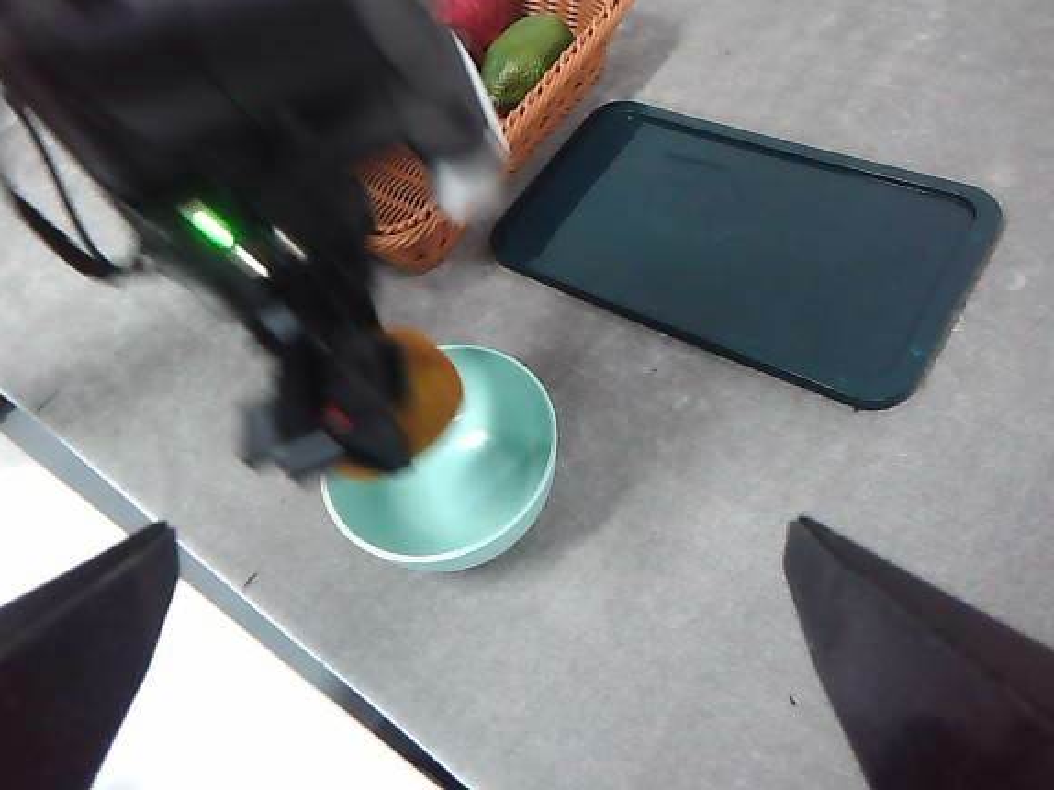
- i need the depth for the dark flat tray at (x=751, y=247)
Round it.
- ~49 cm.
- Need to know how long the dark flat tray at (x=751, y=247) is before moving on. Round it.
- ~27 cm.
